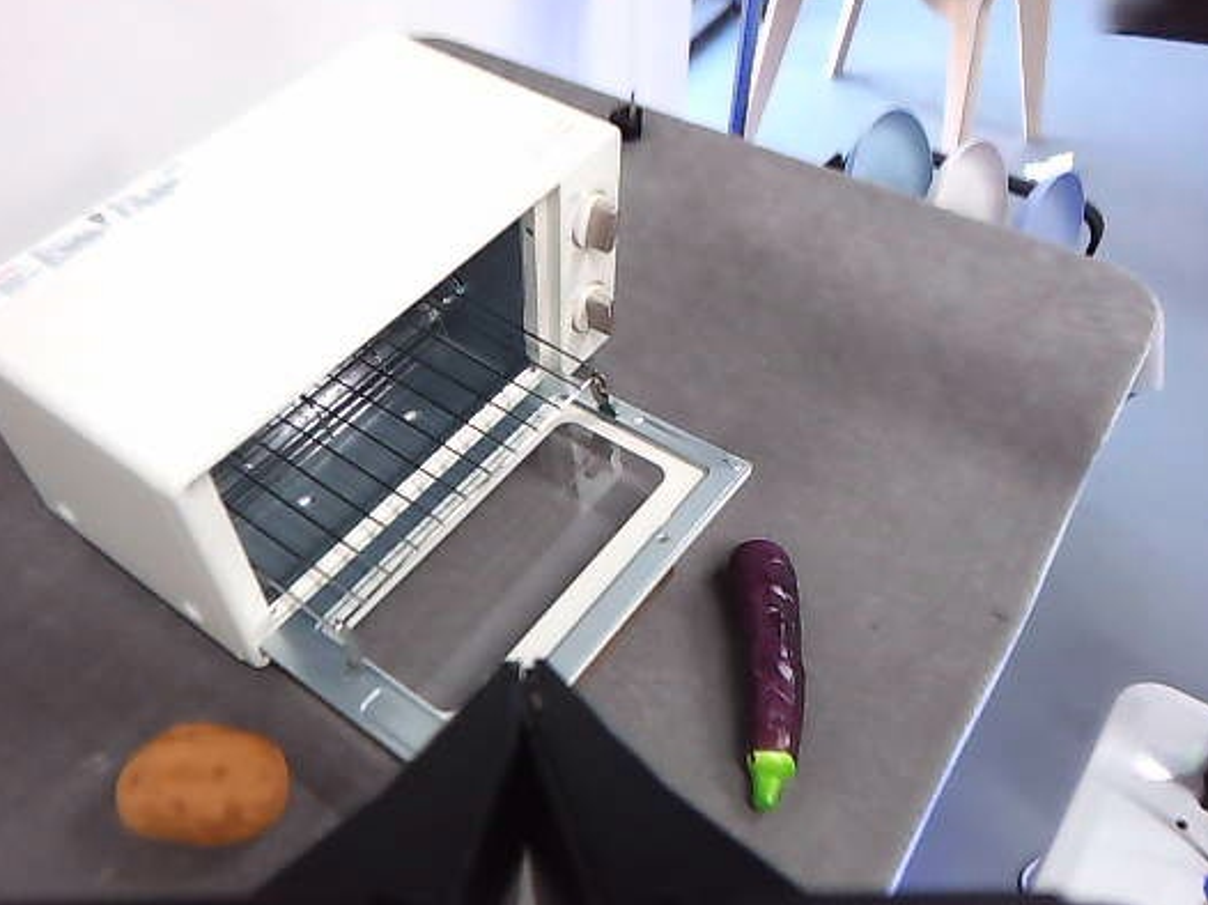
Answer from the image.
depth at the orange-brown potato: 552 mm
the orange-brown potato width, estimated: 65 mm
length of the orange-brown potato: 94 mm
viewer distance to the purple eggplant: 605 mm
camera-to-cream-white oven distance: 552 mm
